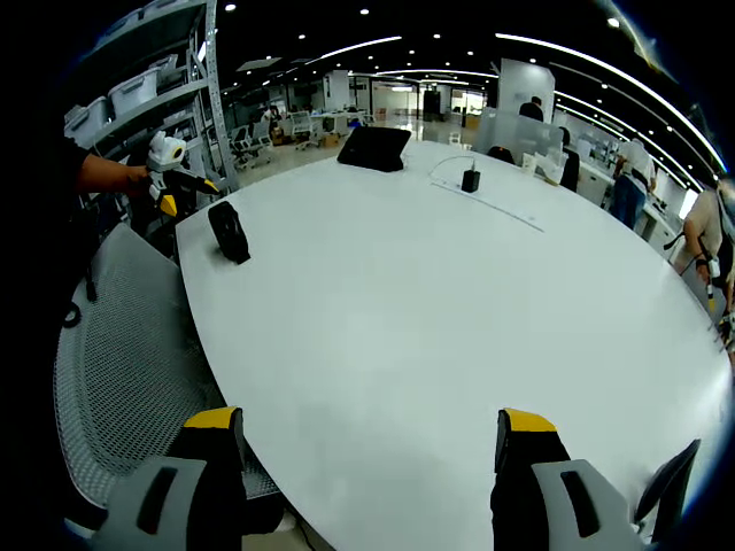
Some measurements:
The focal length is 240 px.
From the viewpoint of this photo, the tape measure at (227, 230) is 13 in away.
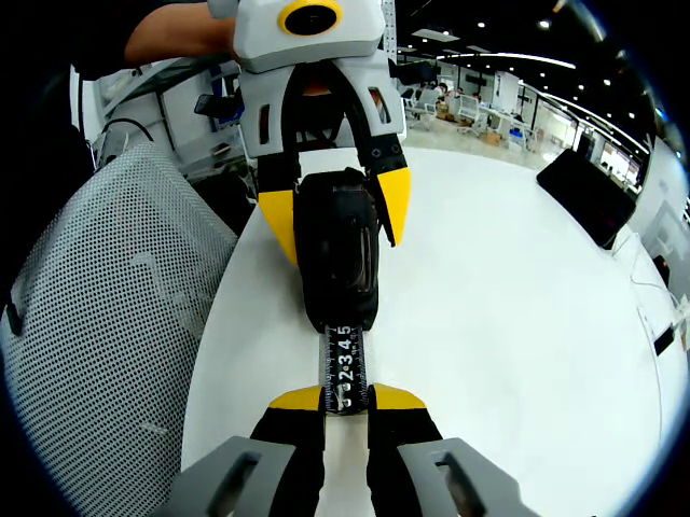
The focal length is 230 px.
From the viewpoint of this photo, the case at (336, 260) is 4 in away.
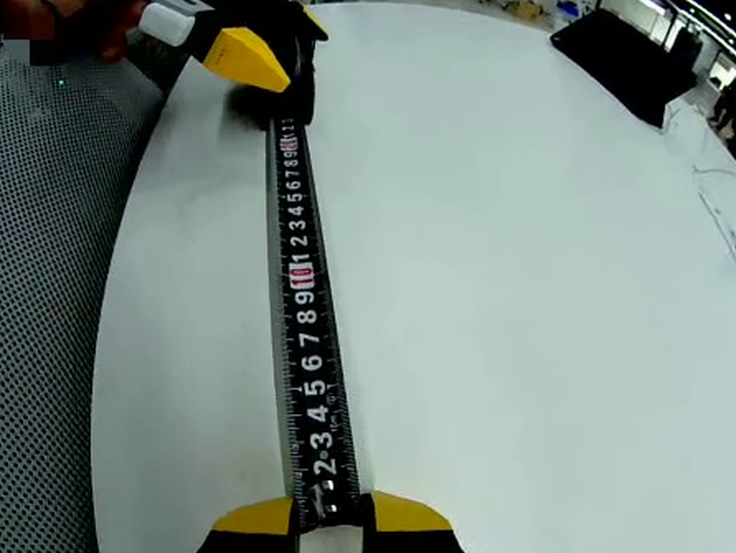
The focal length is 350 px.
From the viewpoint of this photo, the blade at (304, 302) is 5 in away.
